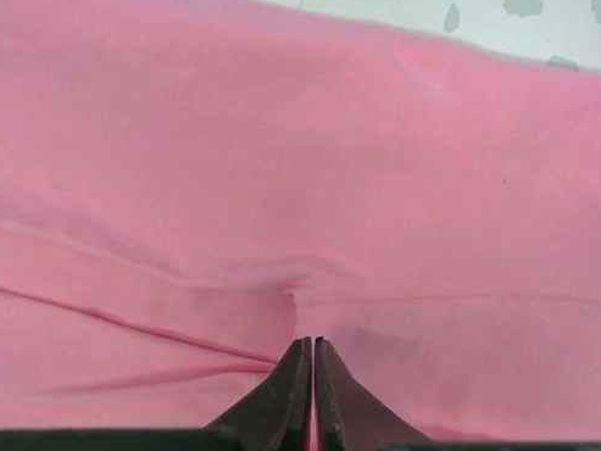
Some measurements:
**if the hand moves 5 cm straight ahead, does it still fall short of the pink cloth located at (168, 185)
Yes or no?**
yes

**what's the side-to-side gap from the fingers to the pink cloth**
left: 5.4 cm

